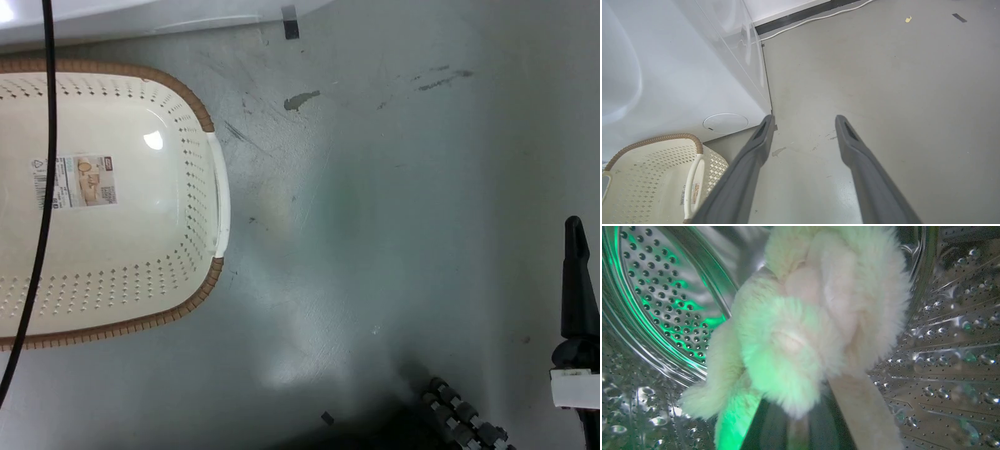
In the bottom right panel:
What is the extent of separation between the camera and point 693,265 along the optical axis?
0.220 meters

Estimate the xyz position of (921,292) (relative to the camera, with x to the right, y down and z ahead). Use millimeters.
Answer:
(227, -77, 268)

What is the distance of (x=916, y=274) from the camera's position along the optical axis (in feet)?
0.873

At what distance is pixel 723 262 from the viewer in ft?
0.748

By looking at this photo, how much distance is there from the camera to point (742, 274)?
0.236m

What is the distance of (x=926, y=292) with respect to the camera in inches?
10.24

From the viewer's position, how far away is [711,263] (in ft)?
0.748

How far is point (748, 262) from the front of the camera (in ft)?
0.758

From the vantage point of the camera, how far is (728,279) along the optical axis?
0.788 feet

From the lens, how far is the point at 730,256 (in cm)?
22.5

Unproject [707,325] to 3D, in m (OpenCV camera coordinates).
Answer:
(-0.153, -0.015, 0.257)
